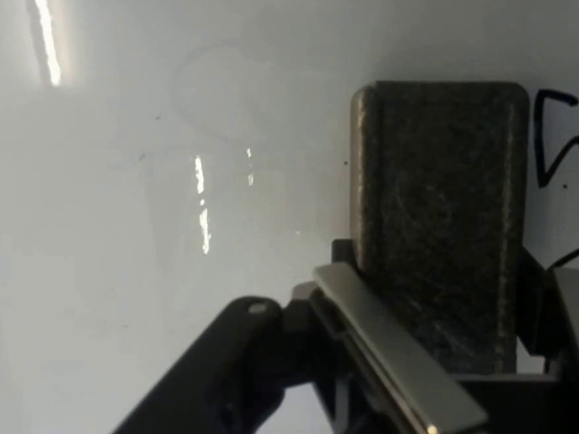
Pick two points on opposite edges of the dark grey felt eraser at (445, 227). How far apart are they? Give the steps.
Physical size ~ 5.0 cm
Edge pixels: (351, 226), (522, 228)
Size in the image = sqrt((522 - 351)**2 + (228 - 226)**2) = 171 px
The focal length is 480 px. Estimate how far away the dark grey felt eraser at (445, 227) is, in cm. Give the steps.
Distance = focal length * physical size / size in the image = 480 * 5.0 / 171 = 14.0 cm
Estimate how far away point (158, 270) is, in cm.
18.2
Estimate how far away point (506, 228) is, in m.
0.141
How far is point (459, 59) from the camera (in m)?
0.164
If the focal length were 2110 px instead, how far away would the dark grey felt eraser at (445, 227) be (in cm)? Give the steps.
Distance = focal length * physical size / size in the image = 2110 * 5.0 / 171 = 61.7 cm
